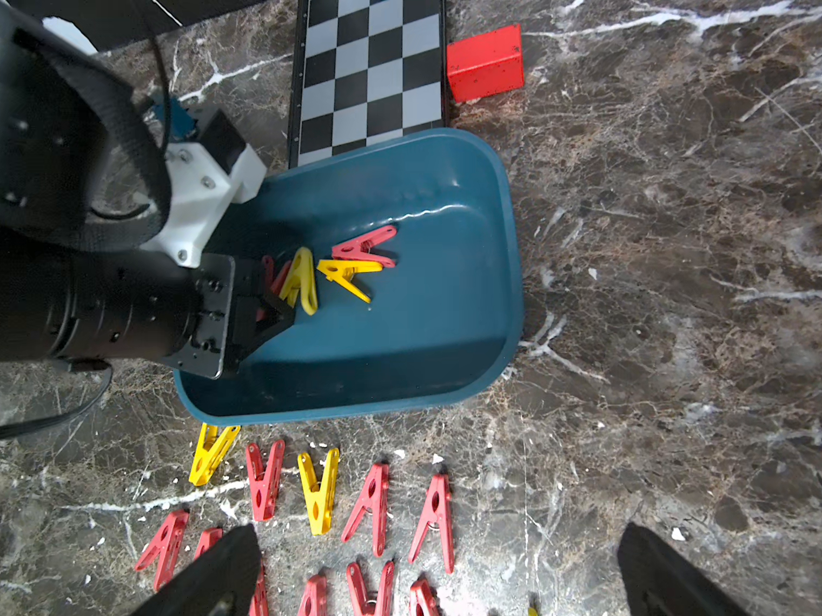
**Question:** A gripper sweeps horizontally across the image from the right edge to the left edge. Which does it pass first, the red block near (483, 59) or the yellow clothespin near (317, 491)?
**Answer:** the red block

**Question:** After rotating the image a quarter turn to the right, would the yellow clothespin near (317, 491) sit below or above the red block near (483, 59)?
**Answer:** above

